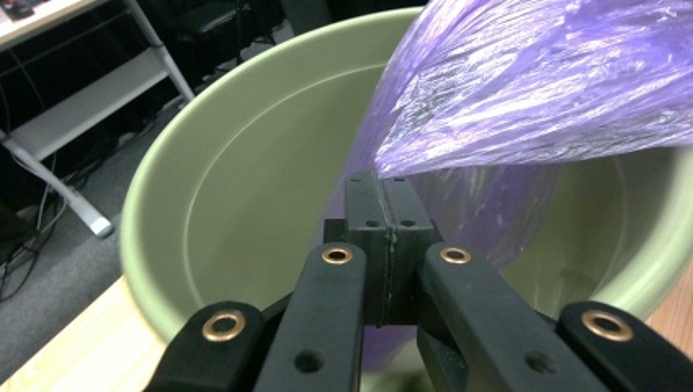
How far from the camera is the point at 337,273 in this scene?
2.68 inches

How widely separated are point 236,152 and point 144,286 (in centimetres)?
11.6

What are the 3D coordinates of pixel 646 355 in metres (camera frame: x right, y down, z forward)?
(0.043, 0.023, 0.050)

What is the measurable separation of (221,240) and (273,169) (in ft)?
0.207

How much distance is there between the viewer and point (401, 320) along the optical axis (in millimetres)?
88

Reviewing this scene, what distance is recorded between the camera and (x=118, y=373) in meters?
0.314

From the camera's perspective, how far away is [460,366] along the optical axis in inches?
2.70

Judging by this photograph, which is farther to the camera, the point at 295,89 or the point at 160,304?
the point at 295,89

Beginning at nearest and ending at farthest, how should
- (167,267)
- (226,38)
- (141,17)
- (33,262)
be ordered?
(167,267)
(33,262)
(141,17)
(226,38)

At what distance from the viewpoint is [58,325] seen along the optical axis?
47.12 inches

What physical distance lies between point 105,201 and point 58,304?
0.505 meters

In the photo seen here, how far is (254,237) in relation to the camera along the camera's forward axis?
0.217 metres

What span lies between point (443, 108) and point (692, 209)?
2.88 inches

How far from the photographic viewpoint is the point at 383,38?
22.5 centimetres

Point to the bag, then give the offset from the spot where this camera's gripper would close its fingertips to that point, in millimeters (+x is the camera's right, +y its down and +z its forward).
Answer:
[523, 90], offset (50, -43, 5)

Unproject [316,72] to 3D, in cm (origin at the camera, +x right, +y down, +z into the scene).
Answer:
(-2.0, -8.2, 23.5)

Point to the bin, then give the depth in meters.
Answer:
(245,188), 0.221 meters

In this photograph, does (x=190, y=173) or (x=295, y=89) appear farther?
(x=295, y=89)

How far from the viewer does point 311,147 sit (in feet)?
0.813
